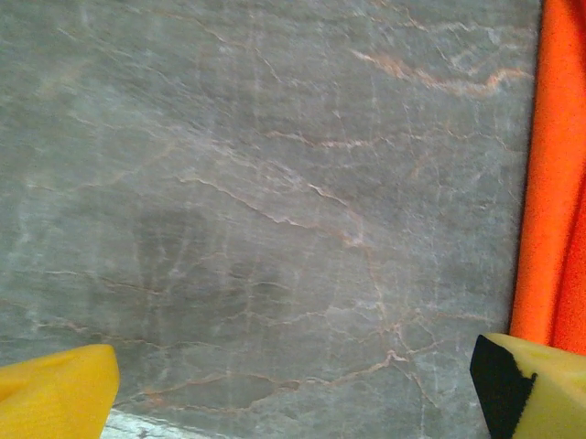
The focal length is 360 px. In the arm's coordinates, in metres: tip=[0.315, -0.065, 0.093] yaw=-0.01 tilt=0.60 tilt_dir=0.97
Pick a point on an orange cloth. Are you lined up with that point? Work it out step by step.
Orange cloth: at (550, 294)
Going straight down, the gripper lands at: (233, 300)
Error right in the picture ≈ 0.194 m
Error up in the picture ≈ -0.009 m
Picture right, in the arm's axes = (cos(yaw), sin(yaw)) = (cos(-0.01), sin(-0.01)) = (1.000, -0.010)
Picture up, in the arm's axes = (-sin(yaw), cos(yaw)) = (0.010, 1.000)
Move = error right * picture right + error up * picture up = 0.194 * (1.000, -0.010) + (-0.009) * (0.010, 1.000) = (0.194, -0.011) m
Target = tip + move = (0.315, -0.065) + (0.194, -0.011) = (0.509, -0.076) m
Length of the move = sqrt(0.194^2 + (-0.011)^2) = 0.194 m
Lined up (within 0.02 m)? 0.194 >= 0.02, so no
